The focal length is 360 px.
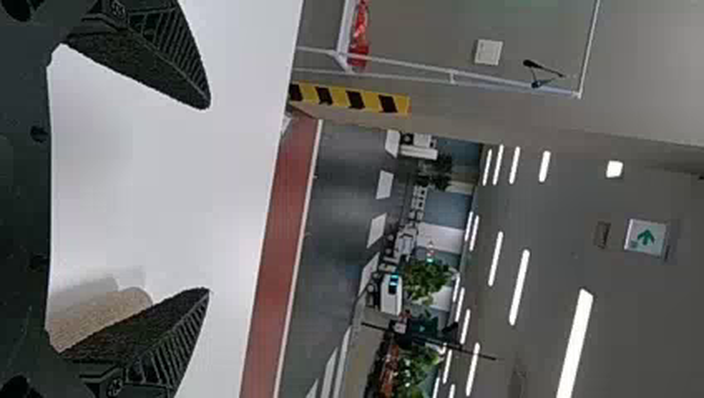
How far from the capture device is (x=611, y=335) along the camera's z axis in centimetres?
301.4

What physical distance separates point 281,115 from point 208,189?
0.168 m

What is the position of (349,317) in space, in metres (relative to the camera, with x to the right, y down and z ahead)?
(-0.045, 2.066, 6.175)

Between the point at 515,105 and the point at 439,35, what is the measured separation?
550 millimetres

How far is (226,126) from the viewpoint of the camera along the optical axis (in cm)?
37.5

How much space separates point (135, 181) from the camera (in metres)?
0.275

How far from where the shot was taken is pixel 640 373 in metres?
2.579

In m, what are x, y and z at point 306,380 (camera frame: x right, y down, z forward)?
(-0.542, 2.169, 4.233)

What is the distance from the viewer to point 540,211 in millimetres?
5648

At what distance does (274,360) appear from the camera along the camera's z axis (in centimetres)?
315.7

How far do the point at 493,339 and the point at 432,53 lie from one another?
21.853 ft

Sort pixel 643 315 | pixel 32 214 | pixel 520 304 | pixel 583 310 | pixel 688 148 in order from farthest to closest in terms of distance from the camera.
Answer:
pixel 520 304 → pixel 583 310 → pixel 643 315 → pixel 688 148 → pixel 32 214

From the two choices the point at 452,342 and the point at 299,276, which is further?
the point at 452,342

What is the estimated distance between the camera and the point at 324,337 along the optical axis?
4.760 m

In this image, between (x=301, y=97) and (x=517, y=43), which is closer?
(x=517, y=43)

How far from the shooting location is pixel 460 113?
6.286ft

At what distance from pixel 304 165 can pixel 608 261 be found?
9.579 ft

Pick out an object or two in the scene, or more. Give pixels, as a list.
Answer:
- towel (98, 319)
